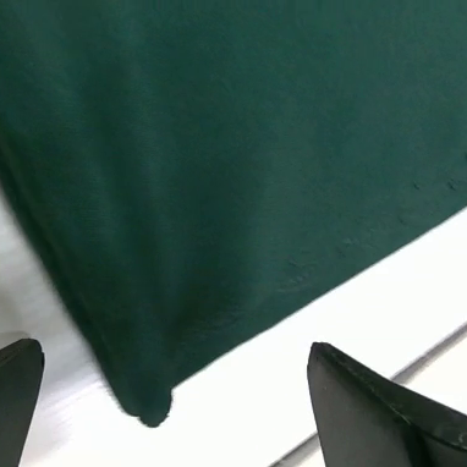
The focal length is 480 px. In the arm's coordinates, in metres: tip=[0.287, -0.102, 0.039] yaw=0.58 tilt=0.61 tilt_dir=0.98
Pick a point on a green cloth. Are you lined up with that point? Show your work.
Green cloth: at (203, 159)
Going straight down, the gripper lands at: (139, 313)
Error right in the image ≈ 0.025 m
Error up in the image ≈ 0.049 m
Image right, in the arm's axes = (cos(yaw), sin(yaw)) = (cos(0.58), sin(0.58)) = (0.836, 0.548)
Image up, in the arm's axes = (-sin(yaw), cos(yaw)) = (-0.548, 0.836)
Move = error right × image right + error up × image up = 0.025 × (0.836, 0.548) + 0.049 × (-0.548, 0.836) = (-0.006, 0.055) m
New position = tip + move = (0.287, -0.102) + (-0.006, 0.055) = (0.281, -0.047) m
Distance to move = √((-0.006)² + 0.055²) = 0.055 m
Lined up (within 0.02 m)? 0.055 ≥ 0.02, so no
